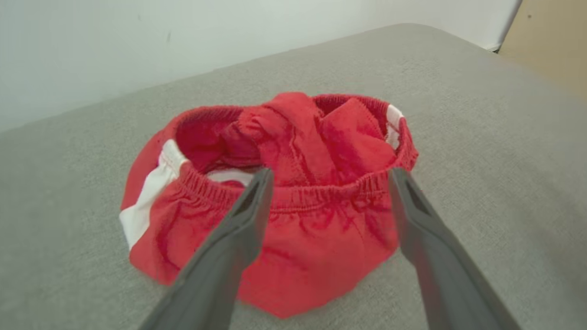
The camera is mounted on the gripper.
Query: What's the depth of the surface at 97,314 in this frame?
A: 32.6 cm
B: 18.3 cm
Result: B
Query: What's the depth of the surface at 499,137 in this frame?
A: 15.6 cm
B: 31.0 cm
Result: B
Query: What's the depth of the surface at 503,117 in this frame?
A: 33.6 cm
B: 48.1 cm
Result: A
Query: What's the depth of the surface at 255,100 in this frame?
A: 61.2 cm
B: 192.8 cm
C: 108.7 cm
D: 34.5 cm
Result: D
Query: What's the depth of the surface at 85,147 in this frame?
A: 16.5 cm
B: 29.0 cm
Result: B
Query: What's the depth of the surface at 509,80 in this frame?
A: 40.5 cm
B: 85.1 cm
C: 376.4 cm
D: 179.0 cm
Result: A
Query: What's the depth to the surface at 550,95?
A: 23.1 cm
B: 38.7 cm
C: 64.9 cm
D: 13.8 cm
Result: B
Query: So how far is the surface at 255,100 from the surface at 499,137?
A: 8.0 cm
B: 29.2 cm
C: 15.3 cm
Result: B
